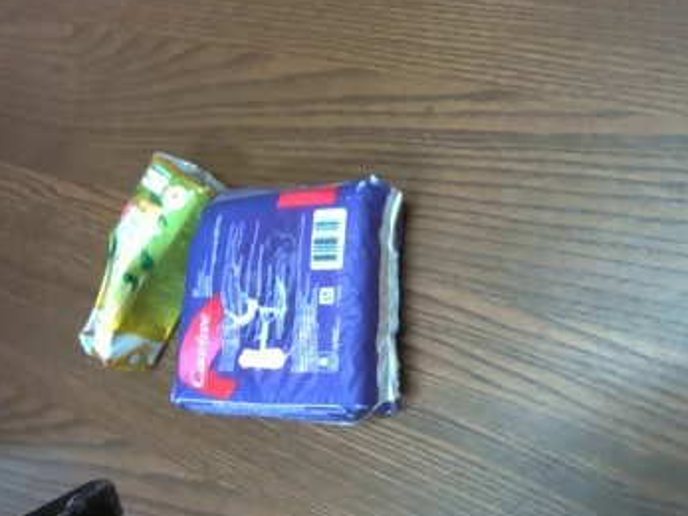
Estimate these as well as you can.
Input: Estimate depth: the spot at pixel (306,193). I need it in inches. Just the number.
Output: 14.1
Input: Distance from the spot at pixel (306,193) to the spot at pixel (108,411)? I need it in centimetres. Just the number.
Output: 23.4
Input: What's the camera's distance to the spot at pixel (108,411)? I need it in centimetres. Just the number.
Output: 47.5
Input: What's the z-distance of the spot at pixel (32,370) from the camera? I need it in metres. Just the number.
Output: 0.515
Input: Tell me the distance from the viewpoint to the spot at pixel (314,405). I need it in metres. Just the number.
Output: 0.330
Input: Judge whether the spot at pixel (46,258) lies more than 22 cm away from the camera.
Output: yes
